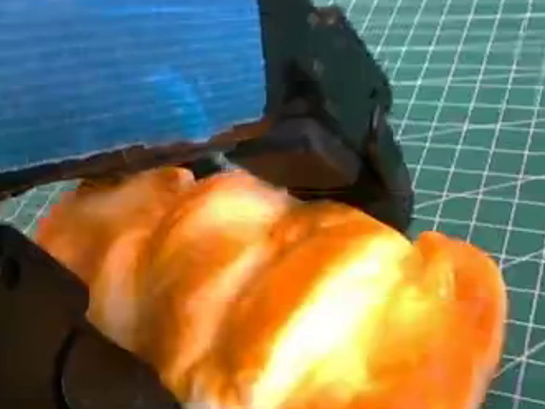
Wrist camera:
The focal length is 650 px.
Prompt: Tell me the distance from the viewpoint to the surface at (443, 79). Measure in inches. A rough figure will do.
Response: around 9 in

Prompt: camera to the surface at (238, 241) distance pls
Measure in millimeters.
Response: around 120 mm

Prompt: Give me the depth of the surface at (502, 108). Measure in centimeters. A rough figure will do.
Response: around 20 cm

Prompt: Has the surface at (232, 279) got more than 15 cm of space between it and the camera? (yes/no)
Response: no

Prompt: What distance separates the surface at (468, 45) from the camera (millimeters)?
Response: around 227 mm

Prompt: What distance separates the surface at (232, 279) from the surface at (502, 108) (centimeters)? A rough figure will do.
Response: around 12 cm

